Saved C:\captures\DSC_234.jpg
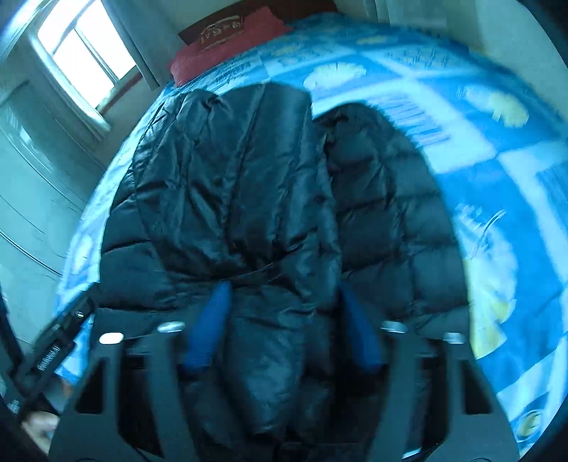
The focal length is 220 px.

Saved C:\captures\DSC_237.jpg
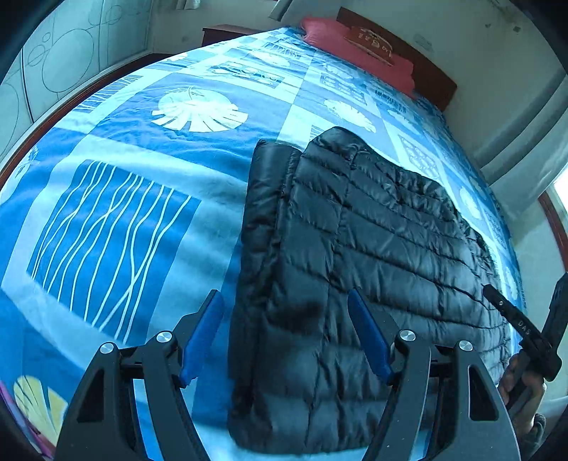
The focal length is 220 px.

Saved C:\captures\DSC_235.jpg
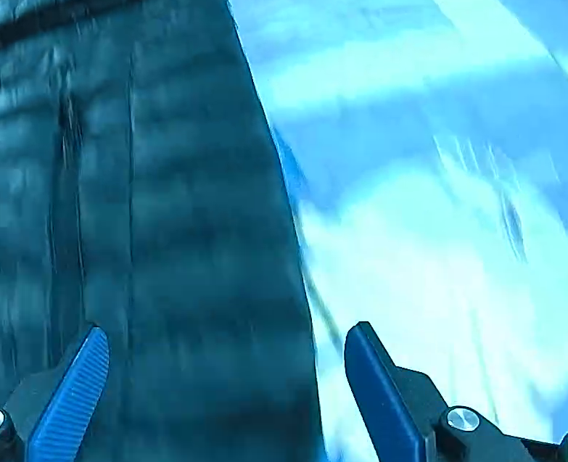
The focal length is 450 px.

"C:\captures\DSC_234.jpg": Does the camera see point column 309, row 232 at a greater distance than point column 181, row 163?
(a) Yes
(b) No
b

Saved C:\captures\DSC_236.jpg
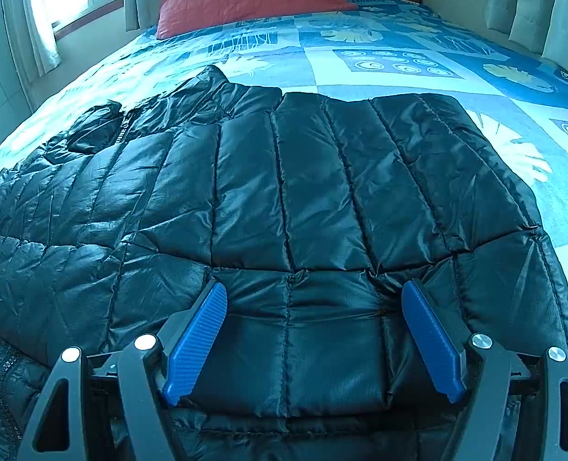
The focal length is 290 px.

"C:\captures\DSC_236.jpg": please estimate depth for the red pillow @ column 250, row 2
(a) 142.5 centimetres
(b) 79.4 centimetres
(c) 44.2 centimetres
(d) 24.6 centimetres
b

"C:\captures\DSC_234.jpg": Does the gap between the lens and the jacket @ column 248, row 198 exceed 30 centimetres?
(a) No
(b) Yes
a

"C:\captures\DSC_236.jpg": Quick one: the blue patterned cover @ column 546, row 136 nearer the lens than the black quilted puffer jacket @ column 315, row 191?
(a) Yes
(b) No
b

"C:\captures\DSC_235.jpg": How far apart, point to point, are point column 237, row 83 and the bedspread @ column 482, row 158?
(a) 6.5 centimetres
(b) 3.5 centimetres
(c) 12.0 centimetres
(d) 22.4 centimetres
c

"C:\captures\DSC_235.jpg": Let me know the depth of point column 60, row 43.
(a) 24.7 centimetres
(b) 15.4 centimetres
a

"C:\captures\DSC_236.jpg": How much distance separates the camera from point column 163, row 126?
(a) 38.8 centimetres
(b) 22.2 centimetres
b

